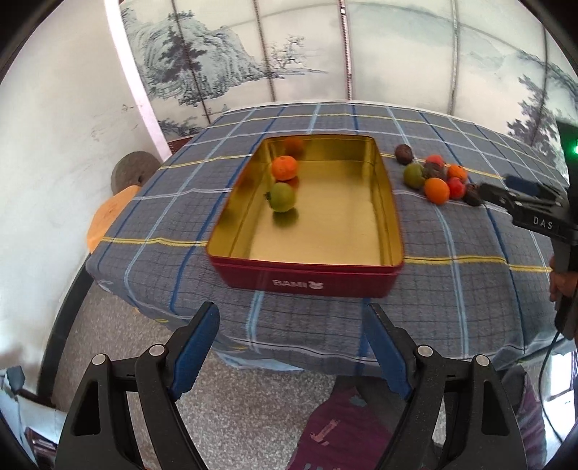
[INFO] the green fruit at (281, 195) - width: 34 millimetres
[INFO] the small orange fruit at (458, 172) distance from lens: 259 millimetres
